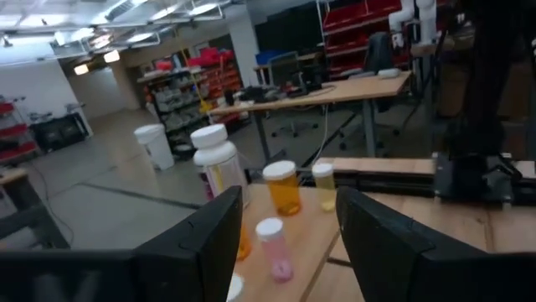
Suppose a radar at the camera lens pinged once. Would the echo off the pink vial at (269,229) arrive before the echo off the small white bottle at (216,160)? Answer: yes
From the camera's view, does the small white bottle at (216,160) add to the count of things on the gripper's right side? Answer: no
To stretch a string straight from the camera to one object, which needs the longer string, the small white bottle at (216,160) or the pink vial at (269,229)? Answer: the small white bottle
